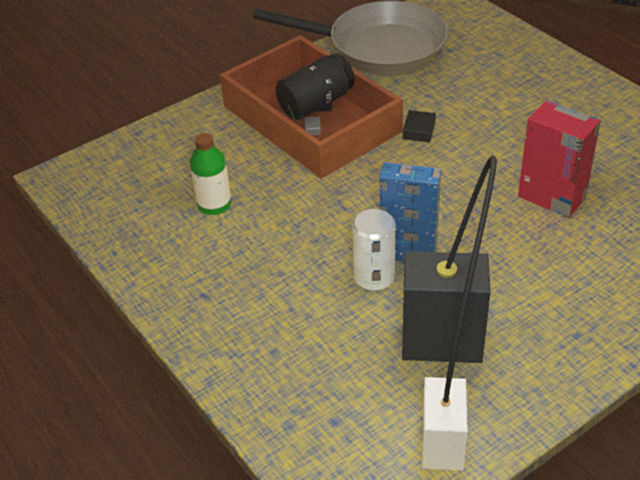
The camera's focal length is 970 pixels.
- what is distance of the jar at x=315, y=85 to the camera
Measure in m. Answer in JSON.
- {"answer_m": 1.75}
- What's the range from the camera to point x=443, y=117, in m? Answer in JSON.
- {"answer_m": 1.86}
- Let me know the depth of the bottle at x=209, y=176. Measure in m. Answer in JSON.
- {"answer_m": 1.63}
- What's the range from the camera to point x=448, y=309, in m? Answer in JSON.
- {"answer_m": 1.36}
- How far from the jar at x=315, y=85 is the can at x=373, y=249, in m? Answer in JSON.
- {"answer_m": 0.41}
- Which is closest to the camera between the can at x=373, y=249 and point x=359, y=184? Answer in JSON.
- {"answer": "can at x=373, y=249"}
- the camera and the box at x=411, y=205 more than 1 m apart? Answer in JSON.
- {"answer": true}
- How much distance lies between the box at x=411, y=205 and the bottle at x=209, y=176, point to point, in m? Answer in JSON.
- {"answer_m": 0.36}
